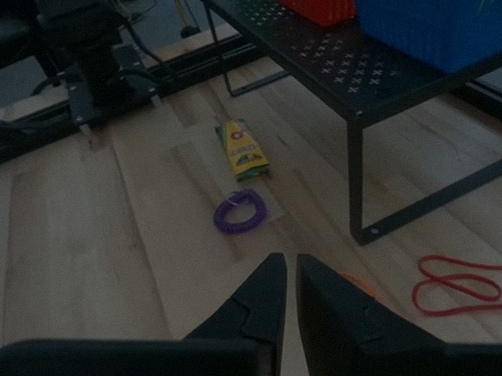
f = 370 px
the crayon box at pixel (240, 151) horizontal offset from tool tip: 3.3 centimetres left
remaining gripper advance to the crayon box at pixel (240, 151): 30.2 centimetres
